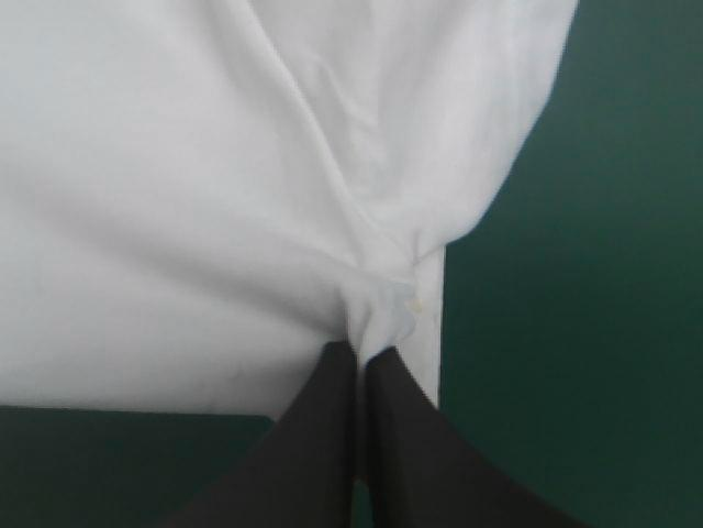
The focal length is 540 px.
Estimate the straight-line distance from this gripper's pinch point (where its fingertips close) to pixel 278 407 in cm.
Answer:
3.7

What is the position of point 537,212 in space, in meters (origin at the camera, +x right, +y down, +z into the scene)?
(0.059, -0.008, 0.173)

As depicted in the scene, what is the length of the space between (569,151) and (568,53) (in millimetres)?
29

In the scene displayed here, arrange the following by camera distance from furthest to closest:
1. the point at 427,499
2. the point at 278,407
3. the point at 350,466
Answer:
the point at 278,407 > the point at 350,466 > the point at 427,499

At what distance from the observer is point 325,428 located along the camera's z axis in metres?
0.084

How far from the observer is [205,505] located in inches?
2.49

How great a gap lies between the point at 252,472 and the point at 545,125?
13.6 centimetres

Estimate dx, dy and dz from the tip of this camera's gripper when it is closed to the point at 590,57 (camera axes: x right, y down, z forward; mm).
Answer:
(69, -85, 38)

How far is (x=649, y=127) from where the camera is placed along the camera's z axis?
0.167 meters

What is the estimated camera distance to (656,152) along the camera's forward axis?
0.169 meters

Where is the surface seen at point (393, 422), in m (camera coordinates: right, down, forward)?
(0.007, 0.029, 0.085)

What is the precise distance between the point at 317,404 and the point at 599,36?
13.5 cm

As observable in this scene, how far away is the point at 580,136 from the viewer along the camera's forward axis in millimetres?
168

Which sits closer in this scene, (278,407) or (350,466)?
(350,466)

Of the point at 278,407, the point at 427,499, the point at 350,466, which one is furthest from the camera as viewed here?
the point at 278,407

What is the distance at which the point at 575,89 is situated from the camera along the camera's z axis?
0.163m

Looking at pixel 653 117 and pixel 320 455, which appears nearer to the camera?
pixel 320 455

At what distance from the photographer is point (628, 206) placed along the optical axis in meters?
0.173

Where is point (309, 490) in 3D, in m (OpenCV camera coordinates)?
(-0.005, 0.031, 0.067)

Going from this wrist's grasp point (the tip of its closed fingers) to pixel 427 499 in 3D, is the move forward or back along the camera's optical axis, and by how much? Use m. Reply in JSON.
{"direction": "back", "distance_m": 0.058}

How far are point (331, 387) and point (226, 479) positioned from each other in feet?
0.095

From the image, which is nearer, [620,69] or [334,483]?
[334,483]

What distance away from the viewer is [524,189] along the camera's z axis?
17.1 centimetres

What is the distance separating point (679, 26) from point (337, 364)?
141 millimetres

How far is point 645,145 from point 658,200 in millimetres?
18

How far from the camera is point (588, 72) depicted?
16.2 centimetres
